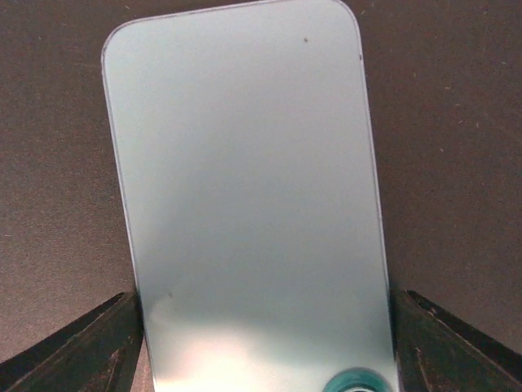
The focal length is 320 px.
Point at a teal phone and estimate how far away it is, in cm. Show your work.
Position in the image: (245, 180)
Endpoints: (126, 220), (378, 190)
Span in the image = √((378 - 126)² + (220 - 190)²) = 254 px
Physical span ≈ 7.2 cm
Depth = focal length × physical span / span in the image = 320 × 7.2 / 254 = 9.1 cm
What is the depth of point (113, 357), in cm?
7.9
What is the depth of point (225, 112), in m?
0.089
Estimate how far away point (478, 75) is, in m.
0.093
